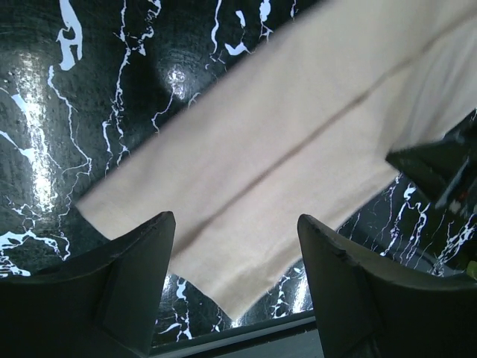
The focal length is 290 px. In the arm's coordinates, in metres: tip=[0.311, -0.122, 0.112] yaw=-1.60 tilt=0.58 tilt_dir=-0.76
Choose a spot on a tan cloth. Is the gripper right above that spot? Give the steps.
Tan cloth: pixel (292, 136)
Where the gripper would land: (186, 155)
Error right in the image ≈ 0.097 m
Error up in the image ≈ 0.006 m
Image right, in the arm's axes = (cos(yaw), sin(yaw)) = (cos(-1.60), sin(-1.60)) = (-0.029, -1.000)
Image up, in the arm's axes = (-sin(yaw), cos(yaw)) = (1.000, -0.029)
Move = error right × image right + error up × image up = 0.097 × (-0.029, -1.000) + 0.006 × (1.000, -0.029) = (0.003, -0.097) m
New position = tip + move = (0.311, -0.122) + (0.003, -0.097) = (0.314, -0.219) m
Distance to move = √(0.003² + (-0.097)²) = 0.097 m
Lined up (within 0.02 m)? 0.097 ≥ 0.02, so no
